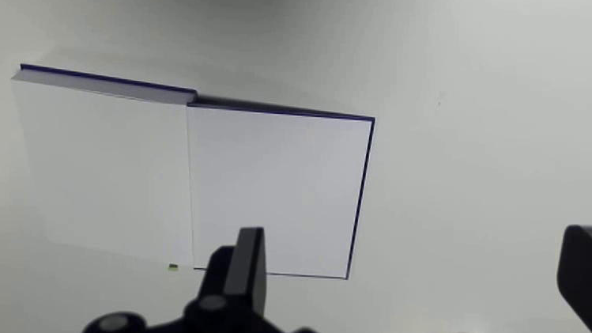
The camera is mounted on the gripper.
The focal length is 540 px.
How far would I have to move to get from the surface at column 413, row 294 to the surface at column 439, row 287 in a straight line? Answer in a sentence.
It comes to 0.035 m.
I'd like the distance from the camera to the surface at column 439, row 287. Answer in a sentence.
I'd say 0.686 m.
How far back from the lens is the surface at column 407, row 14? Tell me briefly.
Approximately 0.526 m.
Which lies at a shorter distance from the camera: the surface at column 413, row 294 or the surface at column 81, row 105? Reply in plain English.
The surface at column 81, row 105, by the look of it.
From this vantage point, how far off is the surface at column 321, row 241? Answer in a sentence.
It's 0.675 m away.
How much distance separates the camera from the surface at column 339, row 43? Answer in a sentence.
I'd estimate 0.552 m.
